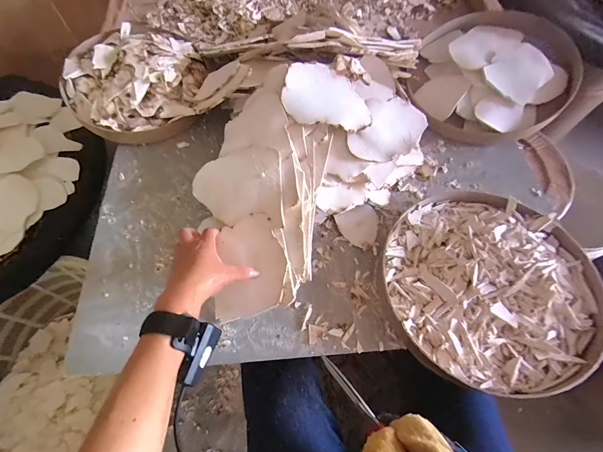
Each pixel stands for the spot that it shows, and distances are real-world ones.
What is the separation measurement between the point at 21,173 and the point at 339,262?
93.7 cm

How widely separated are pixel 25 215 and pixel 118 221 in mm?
520

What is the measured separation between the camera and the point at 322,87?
521 mm

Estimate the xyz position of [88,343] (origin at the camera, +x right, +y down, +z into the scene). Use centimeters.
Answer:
(-32.0, 17.7, 42.9)

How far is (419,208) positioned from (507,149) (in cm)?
24.2

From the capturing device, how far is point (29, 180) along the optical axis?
825 millimetres

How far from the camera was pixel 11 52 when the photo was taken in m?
1.144

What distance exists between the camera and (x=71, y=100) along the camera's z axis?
1.991 feet

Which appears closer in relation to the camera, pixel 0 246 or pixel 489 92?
pixel 489 92

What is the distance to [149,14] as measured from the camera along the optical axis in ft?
2.661

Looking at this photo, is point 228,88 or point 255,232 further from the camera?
point 228,88

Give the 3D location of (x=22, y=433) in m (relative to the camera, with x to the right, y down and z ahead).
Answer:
(-0.710, 0.529, 0.715)

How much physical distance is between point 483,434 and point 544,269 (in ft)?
1.694

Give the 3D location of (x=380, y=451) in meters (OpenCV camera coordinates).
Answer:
(0.075, 0.218, 0.284)

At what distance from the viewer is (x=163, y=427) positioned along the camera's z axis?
0.268 meters

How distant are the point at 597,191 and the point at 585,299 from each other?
45.8cm

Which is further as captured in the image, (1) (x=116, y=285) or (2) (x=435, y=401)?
(2) (x=435, y=401)

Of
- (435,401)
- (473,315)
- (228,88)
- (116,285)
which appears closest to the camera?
(473,315)

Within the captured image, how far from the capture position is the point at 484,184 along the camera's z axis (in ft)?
1.903

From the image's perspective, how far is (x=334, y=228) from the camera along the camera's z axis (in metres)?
0.536

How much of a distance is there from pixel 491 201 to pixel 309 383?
0.432 m

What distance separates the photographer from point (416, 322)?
43.7 centimetres

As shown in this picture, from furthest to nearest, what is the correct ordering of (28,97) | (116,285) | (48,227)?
1. (28,97)
2. (48,227)
3. (116,285)
